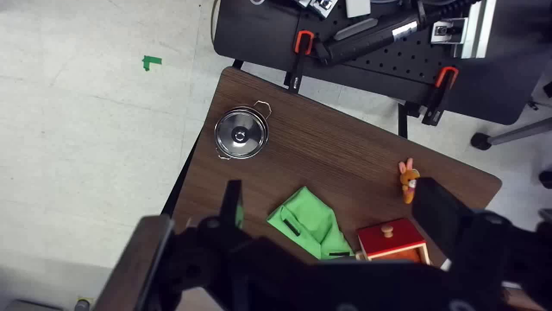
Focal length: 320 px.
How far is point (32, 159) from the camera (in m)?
1.464
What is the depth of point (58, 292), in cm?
175.1
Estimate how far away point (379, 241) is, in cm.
63.5
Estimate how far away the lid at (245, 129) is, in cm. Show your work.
Physical size ≈ 9.8 cm
Endpoints: (221, 150), (260, 117)
Size in the image = sqrt((260 - 221)^2 + (150 - 117)^2) = 51 px
Depth = focal length * physical size / size in the image = 320 * 9.8 / 51 = 61.5 cm
